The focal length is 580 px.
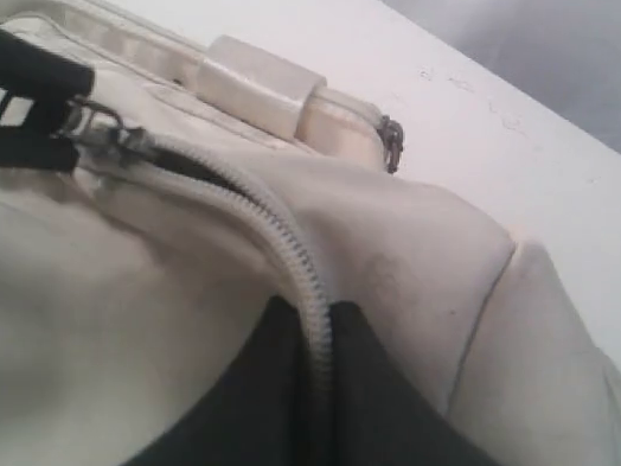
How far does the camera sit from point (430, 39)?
1.434ft

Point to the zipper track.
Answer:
(281, 228)

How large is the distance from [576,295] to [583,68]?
0.653 feet

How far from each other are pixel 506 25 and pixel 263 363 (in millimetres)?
449

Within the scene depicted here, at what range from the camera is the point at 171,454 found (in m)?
0.068

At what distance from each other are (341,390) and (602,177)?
373 mm

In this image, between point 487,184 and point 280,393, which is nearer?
point 280,393

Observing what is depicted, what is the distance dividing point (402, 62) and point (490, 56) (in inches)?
4.43

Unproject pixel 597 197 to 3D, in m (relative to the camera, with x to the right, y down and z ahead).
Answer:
(0.192, -0.024, 0.391)

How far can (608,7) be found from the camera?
406 mm

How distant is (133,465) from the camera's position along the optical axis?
0.213 feet

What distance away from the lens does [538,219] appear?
37.6cm

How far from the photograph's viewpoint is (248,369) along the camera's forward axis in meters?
0.090

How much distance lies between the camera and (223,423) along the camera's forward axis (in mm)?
75

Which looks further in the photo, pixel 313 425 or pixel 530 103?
pixel 530 103

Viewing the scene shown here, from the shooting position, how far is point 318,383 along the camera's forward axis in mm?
110

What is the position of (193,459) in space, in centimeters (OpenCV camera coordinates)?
(-1.3, 2.5, 6.7)
